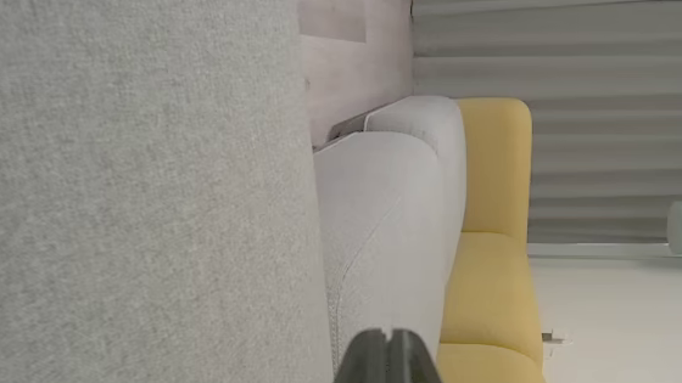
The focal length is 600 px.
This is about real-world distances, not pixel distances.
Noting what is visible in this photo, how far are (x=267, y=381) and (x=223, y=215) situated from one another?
8.6cm

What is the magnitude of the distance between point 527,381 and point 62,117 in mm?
1557

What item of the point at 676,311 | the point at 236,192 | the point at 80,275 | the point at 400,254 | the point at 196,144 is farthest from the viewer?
the point at 676,311

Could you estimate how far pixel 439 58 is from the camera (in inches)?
142.71

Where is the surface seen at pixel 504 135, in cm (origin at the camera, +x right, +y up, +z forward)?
(76.2, 25.5, 281.8)

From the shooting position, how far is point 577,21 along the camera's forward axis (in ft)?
11.256

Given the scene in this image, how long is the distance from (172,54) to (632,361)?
236.7 cm

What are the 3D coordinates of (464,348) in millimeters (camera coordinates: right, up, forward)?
(364, -460, 1695)

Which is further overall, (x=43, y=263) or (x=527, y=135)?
(x=527, y=135)

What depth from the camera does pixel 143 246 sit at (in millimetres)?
189

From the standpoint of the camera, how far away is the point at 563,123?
139.97 inches

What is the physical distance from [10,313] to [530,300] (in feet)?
6.991

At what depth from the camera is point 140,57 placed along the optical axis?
0.198 meters

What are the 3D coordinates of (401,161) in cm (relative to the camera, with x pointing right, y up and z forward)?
(12.6, 6.0, 125.9)

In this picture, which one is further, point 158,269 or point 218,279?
point 218,279

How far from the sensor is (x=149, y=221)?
0.637 feet

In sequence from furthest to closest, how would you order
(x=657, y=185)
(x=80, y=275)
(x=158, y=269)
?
(x=657, y=185) → (x=158, y=269) → (x=80, y=275)

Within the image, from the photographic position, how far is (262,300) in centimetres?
27.4

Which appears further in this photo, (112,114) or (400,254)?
(400,254)

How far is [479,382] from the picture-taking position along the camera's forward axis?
1.501 meters

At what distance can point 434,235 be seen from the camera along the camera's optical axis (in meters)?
1.281

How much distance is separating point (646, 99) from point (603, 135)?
0.297 metres

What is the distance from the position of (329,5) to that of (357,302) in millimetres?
1364
